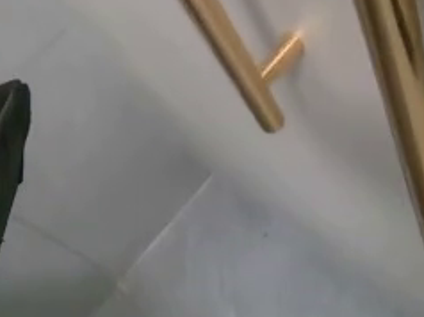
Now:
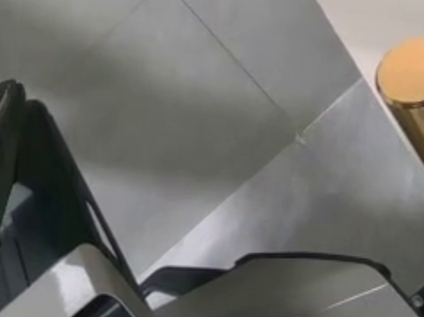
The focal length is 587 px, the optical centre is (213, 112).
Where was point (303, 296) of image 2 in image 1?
out of view
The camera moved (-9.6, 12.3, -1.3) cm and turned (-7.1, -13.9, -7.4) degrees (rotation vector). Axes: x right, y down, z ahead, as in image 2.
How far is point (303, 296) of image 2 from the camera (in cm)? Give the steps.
In image 1: out of view, so can't triangulate
Depth ~ 69.3 cm
